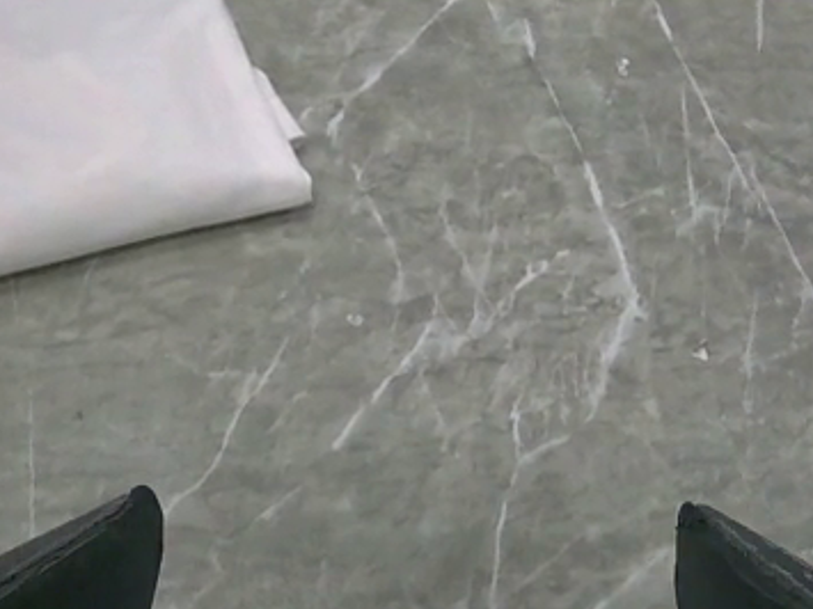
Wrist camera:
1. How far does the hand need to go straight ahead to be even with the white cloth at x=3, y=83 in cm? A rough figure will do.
Approximately 28 cm
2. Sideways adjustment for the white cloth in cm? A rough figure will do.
19 cm left
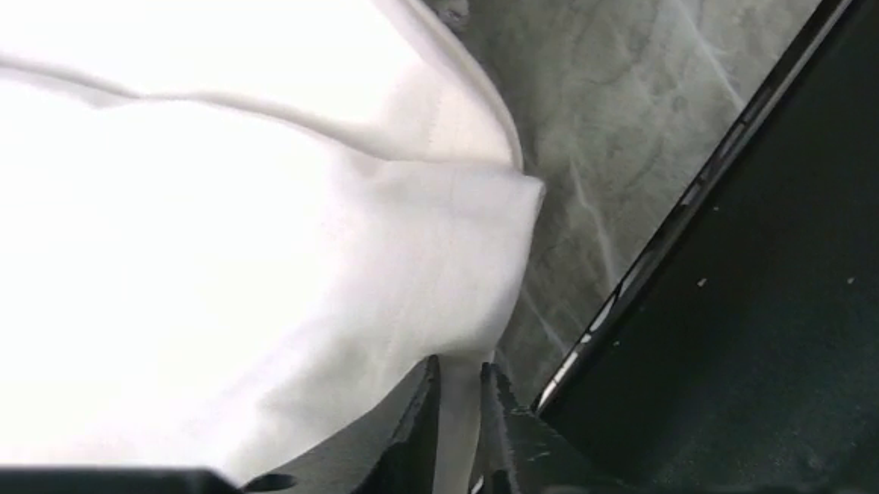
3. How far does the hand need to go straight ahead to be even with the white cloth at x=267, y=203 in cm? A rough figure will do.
Approximately 3 cm
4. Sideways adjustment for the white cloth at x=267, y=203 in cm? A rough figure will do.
5 cm left
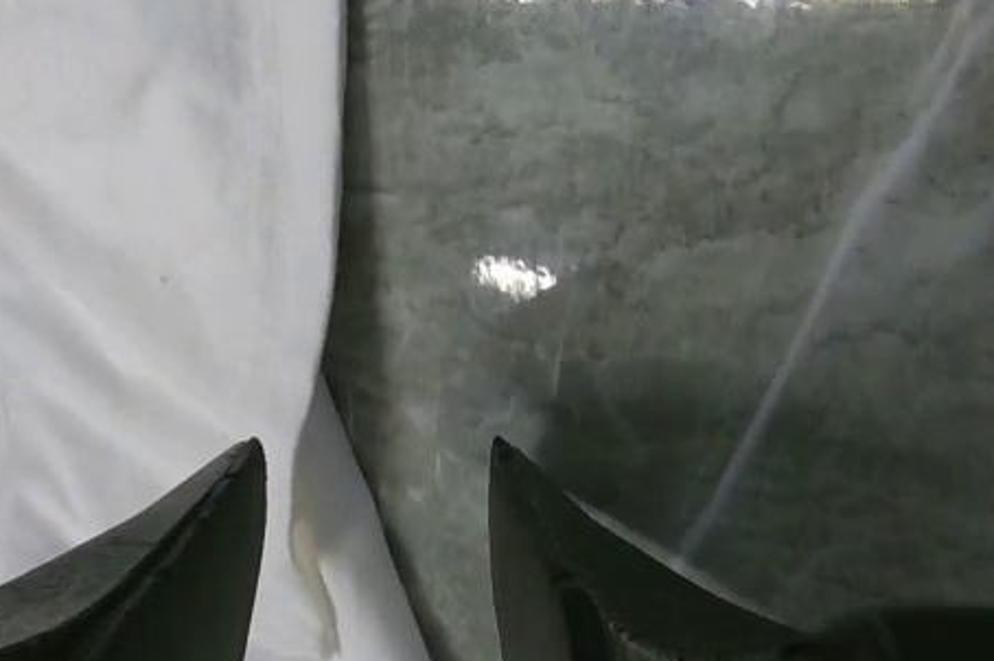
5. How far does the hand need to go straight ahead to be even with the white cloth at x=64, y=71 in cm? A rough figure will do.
Approximately 10 cm
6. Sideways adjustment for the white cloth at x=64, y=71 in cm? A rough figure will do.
8 cm left
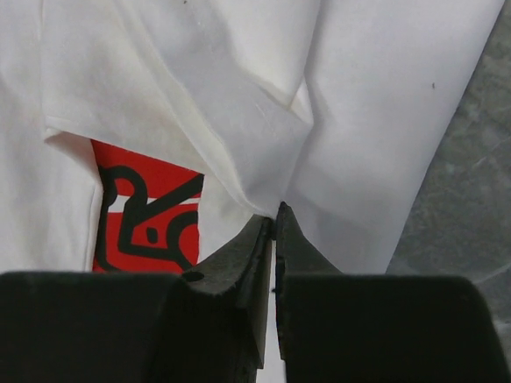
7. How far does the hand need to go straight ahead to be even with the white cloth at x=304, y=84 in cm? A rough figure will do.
Approximately 3 cm
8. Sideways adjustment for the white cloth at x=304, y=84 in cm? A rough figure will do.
1 cm right
